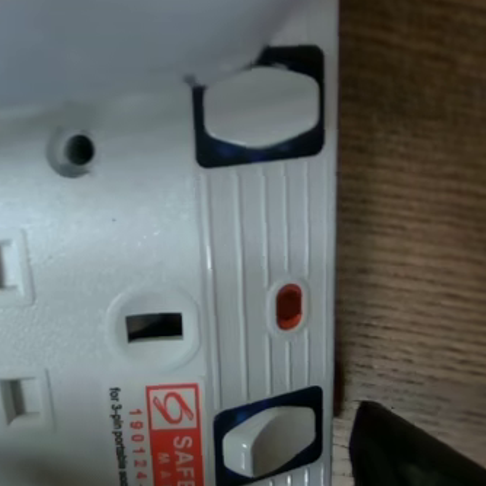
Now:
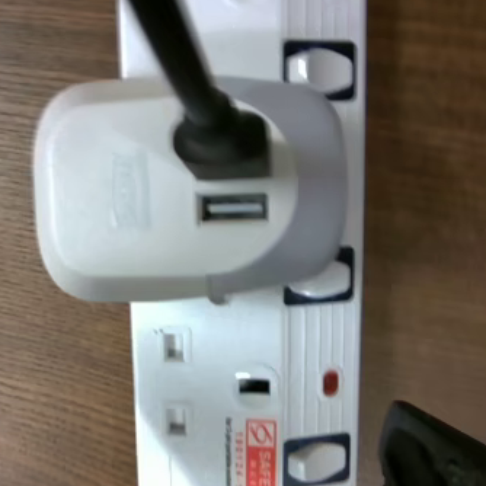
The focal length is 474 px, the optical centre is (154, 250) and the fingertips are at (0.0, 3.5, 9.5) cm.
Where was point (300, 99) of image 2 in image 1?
out of view
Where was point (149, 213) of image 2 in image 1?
out of view
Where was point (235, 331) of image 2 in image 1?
[109, 226]
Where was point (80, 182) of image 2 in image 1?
out of view
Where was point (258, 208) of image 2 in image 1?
out of view
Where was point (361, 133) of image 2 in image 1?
out of view
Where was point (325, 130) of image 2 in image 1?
out of view
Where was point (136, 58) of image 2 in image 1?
out of view
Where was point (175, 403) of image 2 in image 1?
[14, 369]
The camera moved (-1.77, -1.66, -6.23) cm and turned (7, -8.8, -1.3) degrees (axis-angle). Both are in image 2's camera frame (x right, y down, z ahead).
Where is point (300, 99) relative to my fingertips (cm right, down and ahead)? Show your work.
Match in image 1: out of view, so can't triangulate
Estimated depth ≈ 9.5 cm
Right of the camera = (x - centre x) · depth / focal length = (300 - 154) · 9.5 / 474 = 2.9 cm
Down from the camera = (y - centre y) · depth / focal length = (99 - 250) · 9.5 / 474 = -3.0 cm
Offset = (right, down, depth) - fingertips = (2.9, -3.0, 9.5) - (0.0, 3.5, 9.5) = (2.9, -6.5, 0.0) cm
If I closed now, would that point be between the fingertips? no
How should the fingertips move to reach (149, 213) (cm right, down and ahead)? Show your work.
Match in image 1: out of view, so can't triangulate
Estimated depth ≈ 9.7 cm
Right of the camera = (x - centre x) · depth / focal length = (149 - 154) · 9.7 / 474 = -0.1 cm
Down from the camera = (y - centre y) · depth / focal length = (213 - 250) · 9.7 / 474 = -0.8 cm
Offset = (right, down, depth) - fingertips = (-0.1, -0.8, 9.7) - (0.0, 3.5, 9.5) = (-0.1, -4.3, 0.2) cm
If I closed now, would that point be between the fingertips? no
